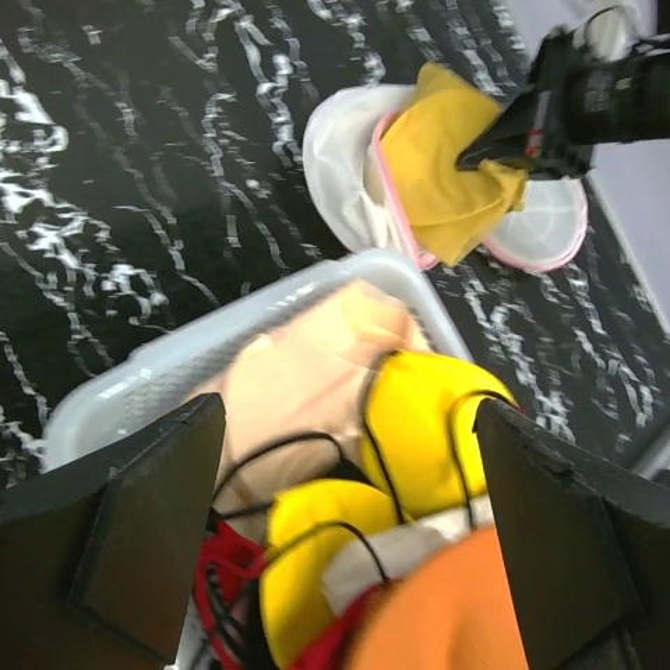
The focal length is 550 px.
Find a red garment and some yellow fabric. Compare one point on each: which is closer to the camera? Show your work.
Red garment: pixel (327, 645), depth ≈ 25.5 cm
Yellow fabric: pixel (455, 208), depth ≈ 46.6 cm
Depths: 25.5 < 46.6
Closer to the camera: red garment
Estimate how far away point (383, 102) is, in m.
0.498
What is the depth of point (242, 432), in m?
0.316
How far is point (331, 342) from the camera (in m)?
0.328
